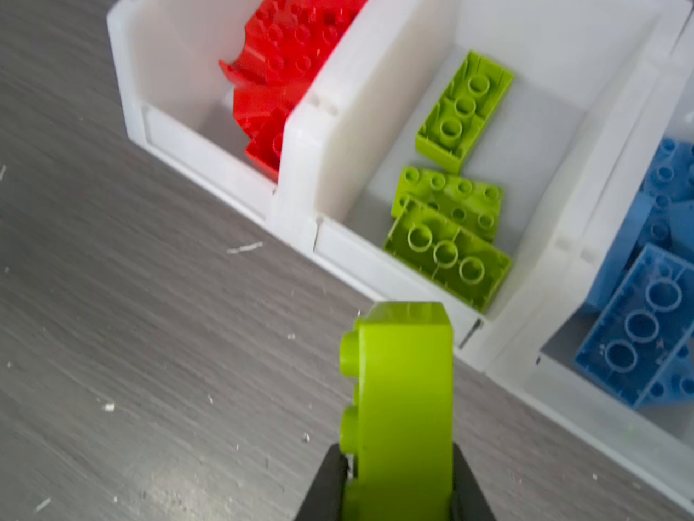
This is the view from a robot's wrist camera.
[request] I want to know how far pixel column 602, row 172 is from the camera. Give it in inches. Digits only.
[reply] 5.4
[request] depth check: the lime green lego at column 402, row 374 vs pixel column 467, row 23, which is farther
[reply] pixel column 467, row 23
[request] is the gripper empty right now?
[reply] no, it's holding a lime green brick.
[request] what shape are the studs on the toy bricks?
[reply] they're round, like short cylinders.
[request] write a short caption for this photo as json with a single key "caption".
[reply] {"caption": "a gripper holds a green toy brick over white bins of bricks sorted by color"}
